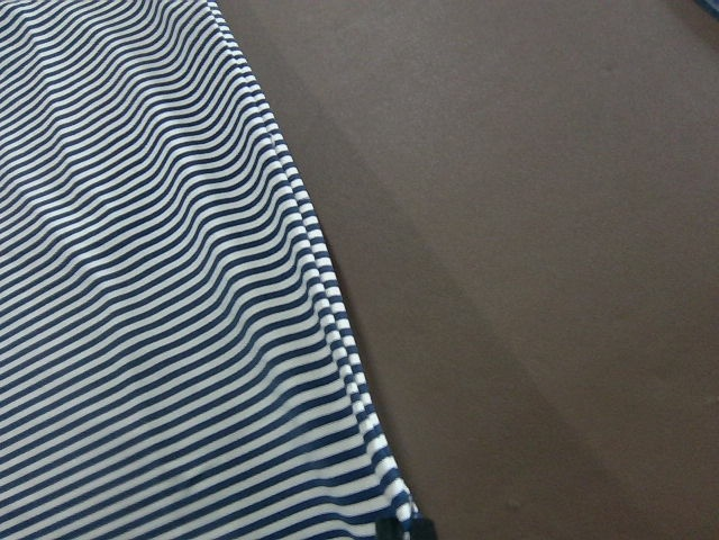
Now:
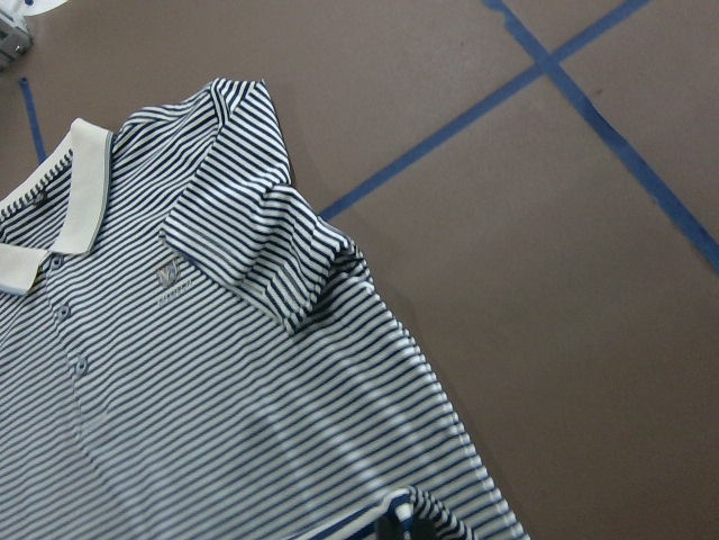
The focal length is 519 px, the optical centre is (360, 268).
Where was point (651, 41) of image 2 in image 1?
out of view
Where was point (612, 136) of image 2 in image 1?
out of view
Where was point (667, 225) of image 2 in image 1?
out of view
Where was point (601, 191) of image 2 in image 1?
out of view
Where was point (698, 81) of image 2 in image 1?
out of view
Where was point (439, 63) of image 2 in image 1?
out of view
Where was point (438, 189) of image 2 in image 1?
out of view
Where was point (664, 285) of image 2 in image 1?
out of view
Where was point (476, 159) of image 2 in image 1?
out of view
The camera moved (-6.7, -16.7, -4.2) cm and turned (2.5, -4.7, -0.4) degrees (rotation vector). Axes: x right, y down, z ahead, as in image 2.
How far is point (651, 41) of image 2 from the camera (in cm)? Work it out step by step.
Same point in image 1: out of view, so can't triangulate
Depth ≈ 32.0 cm
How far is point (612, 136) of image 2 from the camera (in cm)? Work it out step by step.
Same point in image 1: out of view, so can't triangulate
Depth ≈ 31.1 cm
